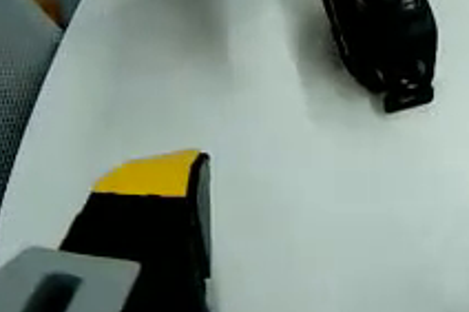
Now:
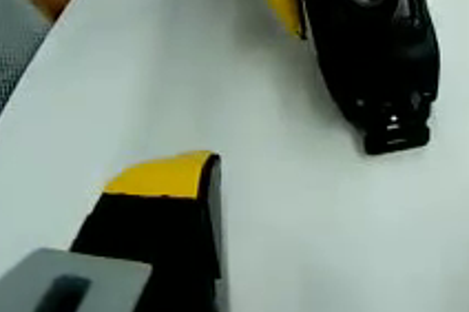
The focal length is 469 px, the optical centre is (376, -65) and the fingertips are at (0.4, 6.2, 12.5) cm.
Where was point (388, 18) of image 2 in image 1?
[398, 3]
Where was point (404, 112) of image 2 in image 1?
[414, 77]
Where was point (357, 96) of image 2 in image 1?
[376, 67]
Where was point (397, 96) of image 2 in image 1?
[407, 66]
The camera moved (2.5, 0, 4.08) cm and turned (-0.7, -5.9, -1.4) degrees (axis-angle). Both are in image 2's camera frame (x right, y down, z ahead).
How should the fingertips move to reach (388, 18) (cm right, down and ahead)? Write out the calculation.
Same point in image 1: (398, 3)
Lens distortion: small
Without the rotation = (398, 3) rotated by (0.7, 5.9, 1.4) degrees = (445, -1)
Disparity in x = 445 − 388 = 57 px
Pixels from centre = 445 − 376 = 69 px
Depth = (focal length × move right − pixels from centre × move ahead) ÷ disparity = (469 × 2.5 − 69 × 4.08) ÷ 57 = (1172.5 − 281.52) ÷ 57 = 890.98 ÷ 57 = 15.6 cm
Right of the camera = (x − centre x) × depth ÷ focal length = (388 − 376) × 15.6 ÷ 469 = 0.4 cm
Down from the camera = (y − centre y) × depth ÷ focal length = (18 − (-65)) × 15.6 ÷ 469 = 2.8 cm
Offset = (right, down, depth) − fingertips = (0.4, 2.8, 15.6) − (0.4, 6.2, 12.5) = (0.0, -3.4, 3.1) cm
Between the fingers? no
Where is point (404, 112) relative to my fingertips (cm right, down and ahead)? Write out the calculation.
Same point in image 1: (414, 77)
Lens distortion: small
Without the rotation = (414, 77) rotated by (0.7, 5.9, 1.4) degrees = (459, 74)
Disparity in x = 459 − 404 = 55 px
Pixels from centre = 459 − 376 = 83 px
Depth = (focal length × move right − pixels from centre × move ahead) ÷ disparity = (469 × 2.5 − 83 × 4.08) ÷ 55 = (1172.5 − 338.64) ÷ 55 = 833.86 ÷ 55 = 15.2 cm
Right of the camera ≈ 1.0 cm
Down from the camera ≈ 6.0 cm
Offset = (right, down, depth) − fingertips = (1.0, 6.0, 15.2) − (0.4, 6.2, 12.5) = (0.6, -0.2, 2.7) cm
Between the fingers? no
